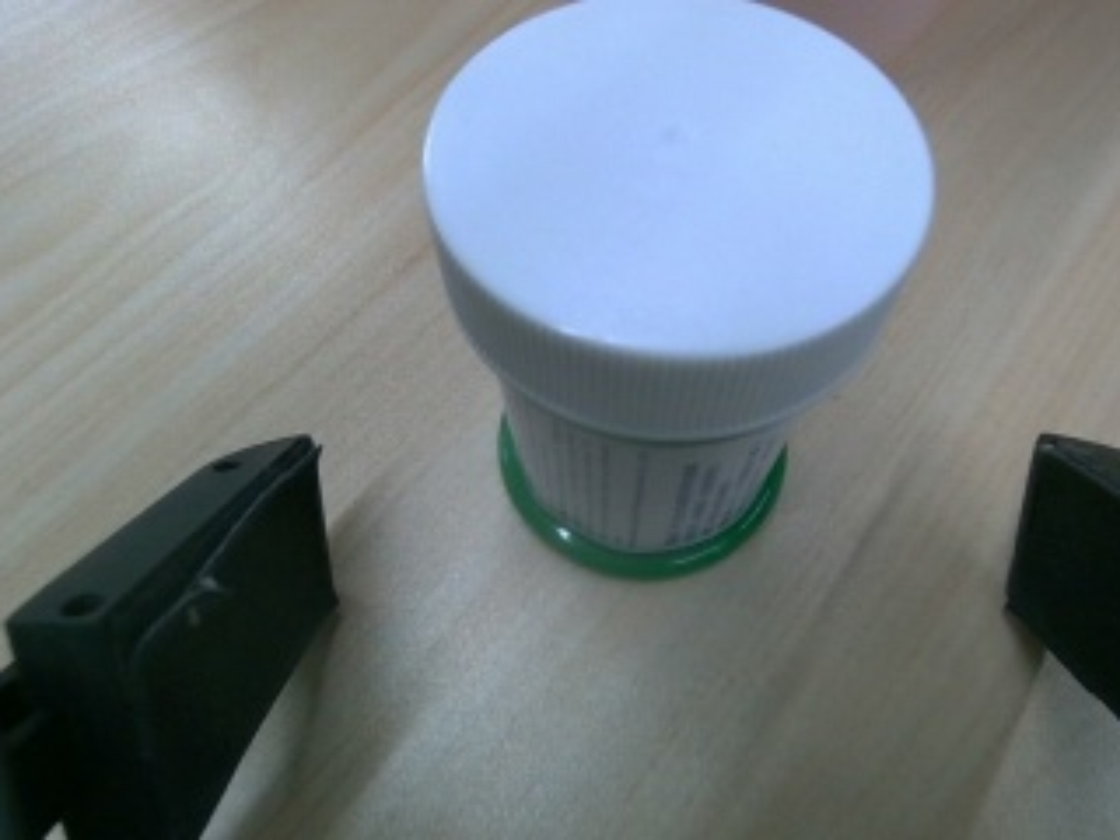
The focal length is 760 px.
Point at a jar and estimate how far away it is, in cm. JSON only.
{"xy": [677, 264], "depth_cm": 5.6}
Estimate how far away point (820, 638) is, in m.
0.10
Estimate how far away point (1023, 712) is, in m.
0.09
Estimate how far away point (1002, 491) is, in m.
0.11
